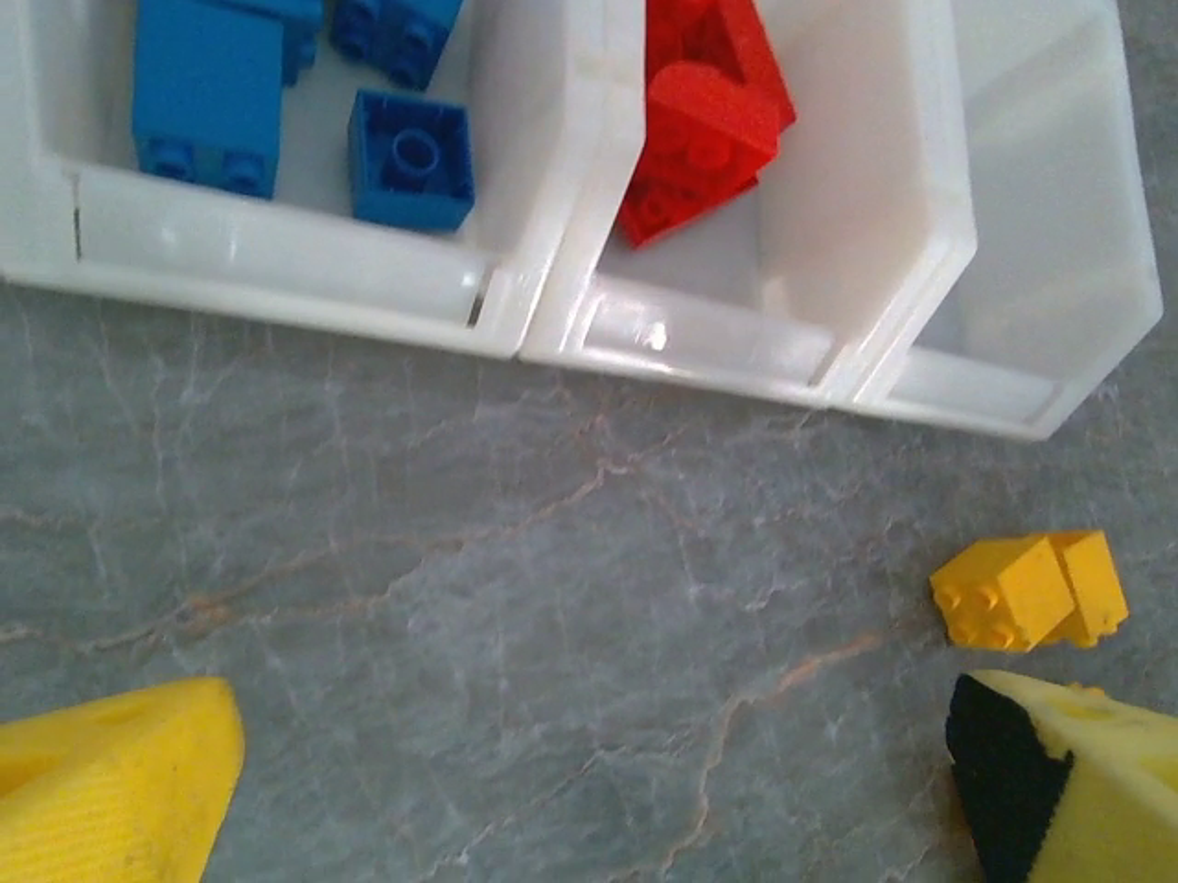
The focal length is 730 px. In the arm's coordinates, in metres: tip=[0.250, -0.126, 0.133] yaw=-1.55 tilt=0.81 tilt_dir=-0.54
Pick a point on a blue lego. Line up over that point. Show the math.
Blue lego: at (411, 159)
Spot straight below the gripper: (377, 653)
Error right in the picture ~ -0.001 m
Error up in the picture ~ 0.142 m
Picture right, in the arm's axes = (cos(yaw), sin(yaw)) = (cos(-1.55), sin(-1.55)) = (0.021, -1.000)
Picture up, in the arm's axes = (-sin(yaw), cos(yaw)) = (1.000, 0.021)
Move = error right * picture right + error up * picture up = -0.001 * (0.021, -1.000) + 0.142 * (1.000, 0.021) = (0.142, 0.004) m
New position = tip + move = (0.250, -0.126) + (0.142, 0.004) = (0.392, -0.122) m
Length of the move = sqrt(0.142**2 + 0.004**2) = 0.142 m
Lined up already (within 0.02 m)? 0.142 >= 0.02, so no
